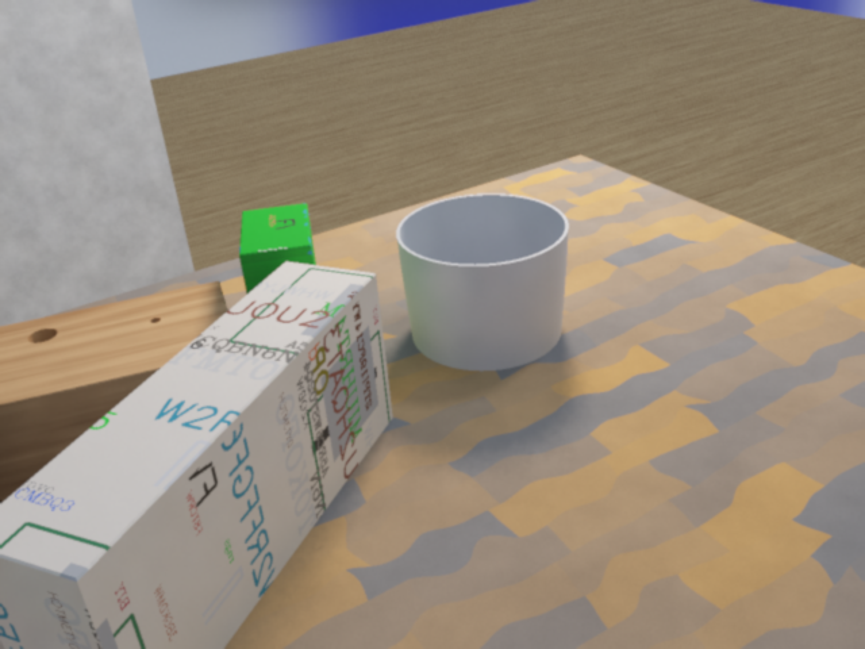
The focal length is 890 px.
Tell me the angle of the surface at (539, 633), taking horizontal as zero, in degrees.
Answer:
0
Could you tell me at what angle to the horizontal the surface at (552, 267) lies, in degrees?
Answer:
88
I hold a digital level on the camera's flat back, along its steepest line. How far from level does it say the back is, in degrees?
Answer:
60
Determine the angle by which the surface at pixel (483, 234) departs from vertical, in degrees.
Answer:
3
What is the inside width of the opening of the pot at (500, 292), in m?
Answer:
0.101
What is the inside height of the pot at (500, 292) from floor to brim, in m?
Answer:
0.067
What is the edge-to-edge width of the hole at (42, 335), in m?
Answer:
0.015
